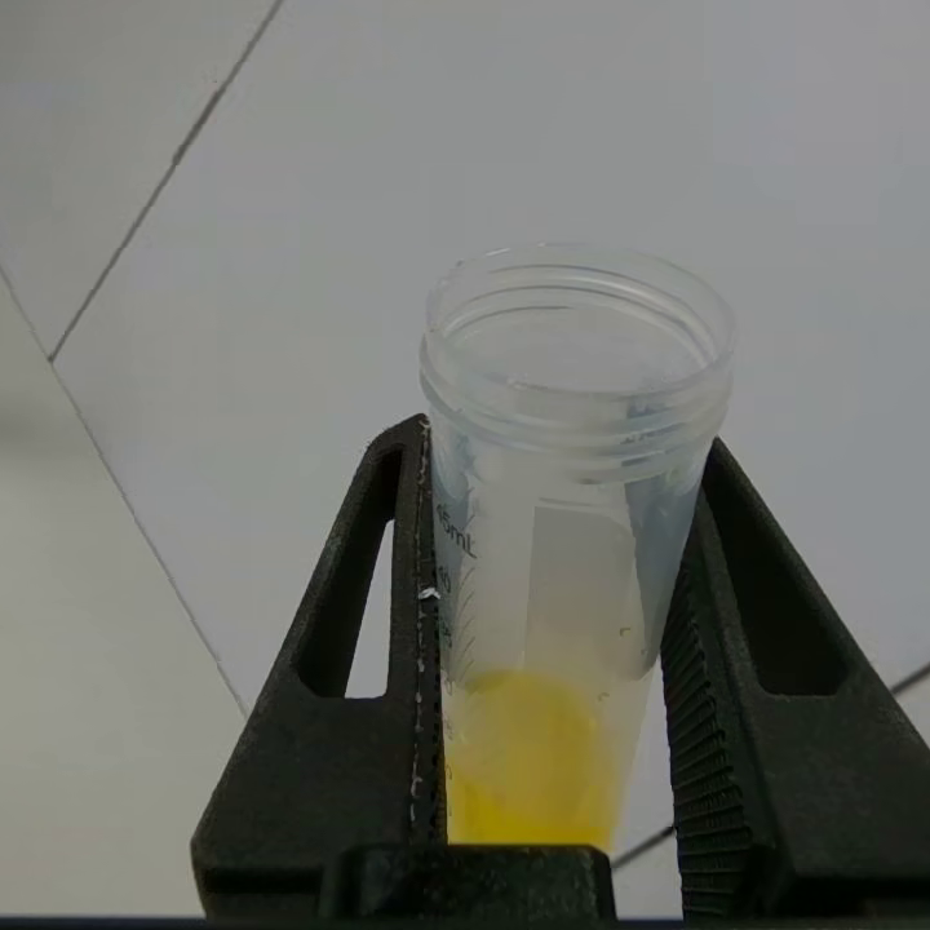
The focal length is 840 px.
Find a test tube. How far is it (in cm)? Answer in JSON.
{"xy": [531, 402], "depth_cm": 8.7}
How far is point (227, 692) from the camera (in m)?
0.434
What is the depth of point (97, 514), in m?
0.454
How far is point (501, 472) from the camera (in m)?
0.092
